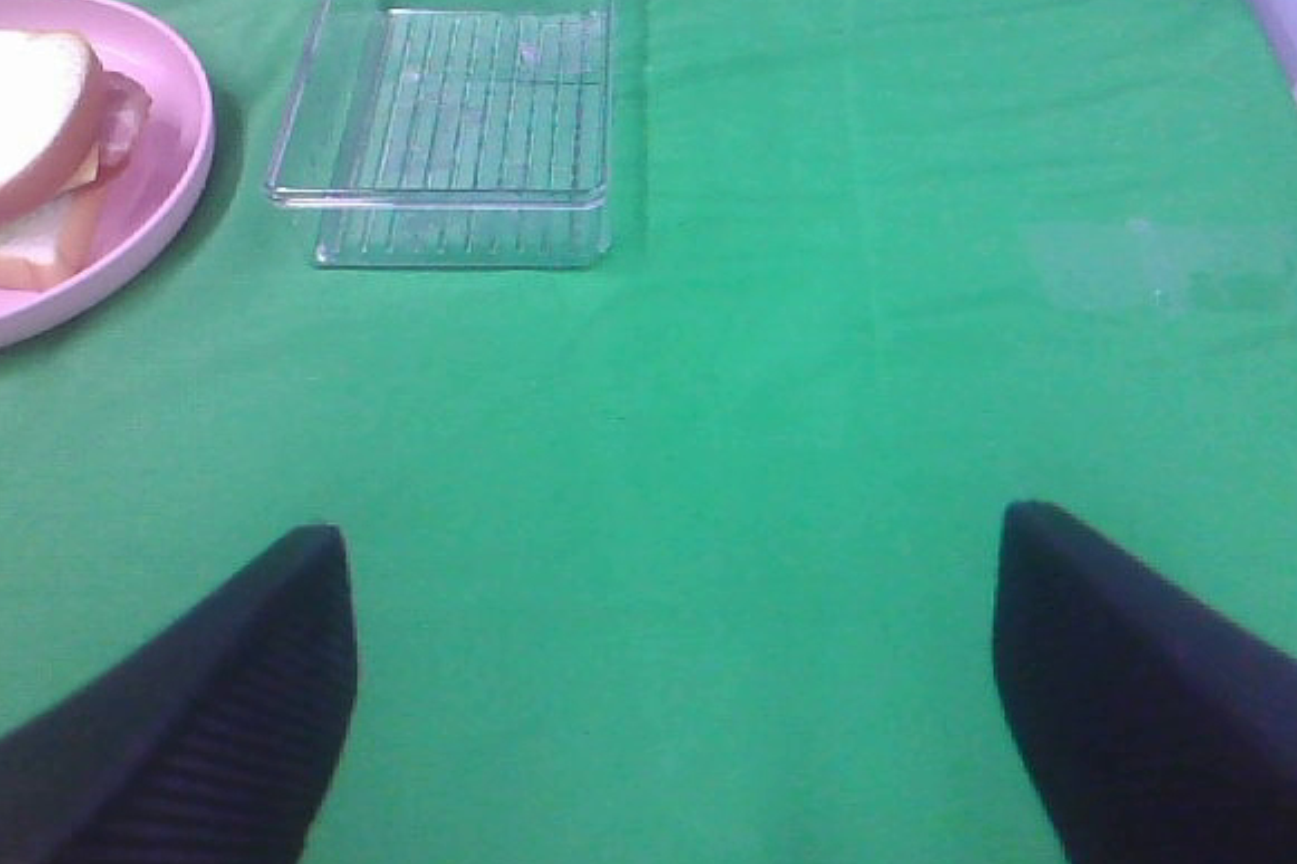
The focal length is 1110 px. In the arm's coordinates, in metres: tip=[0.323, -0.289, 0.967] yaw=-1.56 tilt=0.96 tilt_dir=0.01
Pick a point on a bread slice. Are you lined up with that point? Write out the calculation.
Bread slice: pixel (27, 94)
Going straight down, the gripper lands: below the picture
Error right in the picture ≈ -0.240 m
Error up in the picture ≈ 0.273 m
Picture right, in the arm's axes = (cos(yaw), sin(yaw)) = (cos(-1.56), sin(-1.56)) = (0.011, -1.000)
Picture up, in the arm's axes = (-sin(yaw), cos(yaw)) = (1.000, 0.011)
Move = error right × picture right + error up × picture up = -0.240 × (0.011, -1.000) + 0.273 × (1.000, 0.011) = (0.270, 0.243) m
New position = tip + move = (0.323, -0.289) + (0.270, 0.243) = (0.593, -0.046) m
Distance to move = √(0.270² + 0.243²) = 0.363 m
Lined up (within 0.02 m)? 0.363 ≥ 0.02, so no
